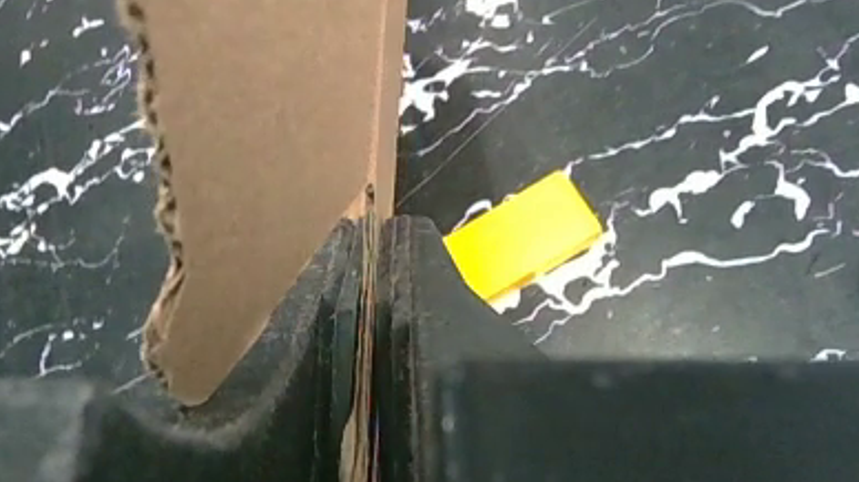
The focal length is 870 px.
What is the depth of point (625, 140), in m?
0.350
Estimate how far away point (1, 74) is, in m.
0.426
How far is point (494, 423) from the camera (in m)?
0.041
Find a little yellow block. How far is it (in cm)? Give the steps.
Location: (545, 224)
Endpoints: (503, 201), (544, 272)
Size in the image = sqrt((544 - 503)^2 + (272 - 201)^2) = 82 px
True size: about 3.1 cm
Depth = focal length * true size / size in the image = 870 * 3.1 / 82 = 32.9 cm
